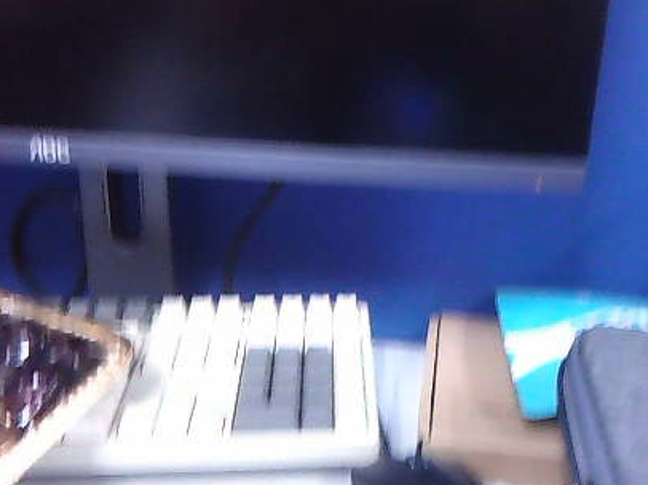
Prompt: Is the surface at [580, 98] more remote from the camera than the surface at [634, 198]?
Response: No

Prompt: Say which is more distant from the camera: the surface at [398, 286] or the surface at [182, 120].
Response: surface at [398, 286]

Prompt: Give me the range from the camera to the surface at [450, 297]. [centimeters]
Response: 58.0

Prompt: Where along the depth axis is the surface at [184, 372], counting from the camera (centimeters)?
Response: 47.3

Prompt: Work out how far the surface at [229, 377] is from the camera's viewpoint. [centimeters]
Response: 47.0

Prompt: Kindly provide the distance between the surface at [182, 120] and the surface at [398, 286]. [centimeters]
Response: 23.3

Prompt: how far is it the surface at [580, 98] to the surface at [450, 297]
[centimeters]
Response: 22.8

